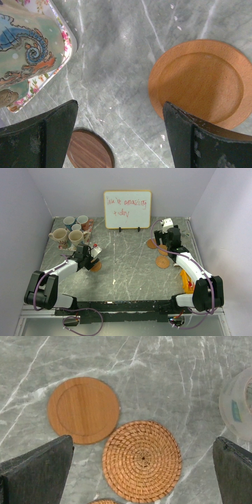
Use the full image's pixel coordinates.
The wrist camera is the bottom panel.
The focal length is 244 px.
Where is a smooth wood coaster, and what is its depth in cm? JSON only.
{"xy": [84, 410], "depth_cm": 31.5}
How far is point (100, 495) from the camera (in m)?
0.299
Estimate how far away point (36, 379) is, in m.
0.314
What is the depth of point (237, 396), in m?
0.343
